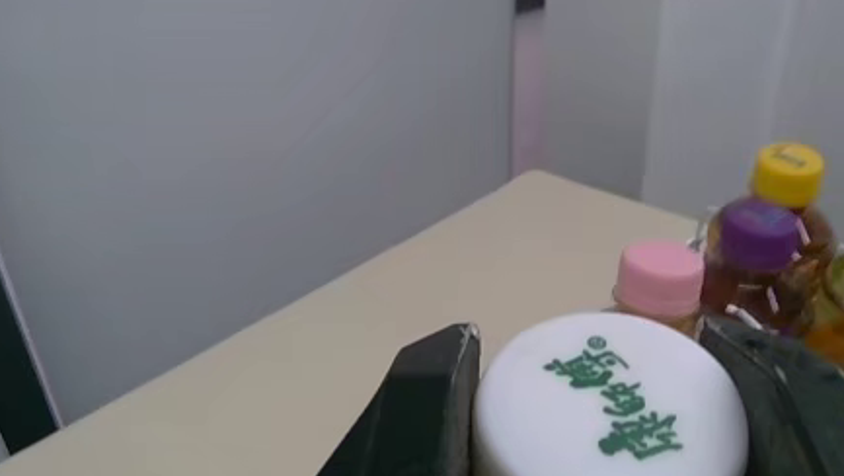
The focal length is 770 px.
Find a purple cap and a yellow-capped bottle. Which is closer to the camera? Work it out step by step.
Purple cap: pixel (761, 238), depth: about 32.4 cm
Yellow-capped bottle: pixel (609, 424), depth: about 8.0 cm
Compare the depths: 8.0 < 32.4
Closer to the camera: yellow-capped bottle
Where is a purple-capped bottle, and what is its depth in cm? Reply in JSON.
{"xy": [751, 287], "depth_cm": 33.3}
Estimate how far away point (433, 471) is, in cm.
6.5
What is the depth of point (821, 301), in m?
0.298
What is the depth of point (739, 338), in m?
0.087
